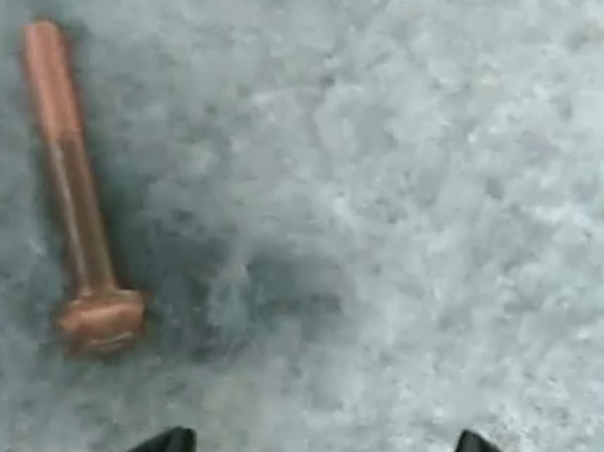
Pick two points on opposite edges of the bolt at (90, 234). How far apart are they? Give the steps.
True span: about 6.7 cm
Endpoints: (65, 35), (106, 352)
Span in pixels = sqrt((106 - 65)^2 + (352 - 35)^2) = 320 px
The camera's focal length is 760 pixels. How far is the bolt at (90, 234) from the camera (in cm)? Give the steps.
Distance from the camera = focal length * true span / span in pixels = 760 * 6.7 / 320 = 15.9 cm
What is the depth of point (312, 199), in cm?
16.2
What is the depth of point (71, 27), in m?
0.161
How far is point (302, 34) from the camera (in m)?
0.166
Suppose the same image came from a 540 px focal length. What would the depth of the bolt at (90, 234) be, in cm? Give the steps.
Distance from the camera = focal length * true span / span in pixels = 540 * 6.7 / 320 = 11.3 cm
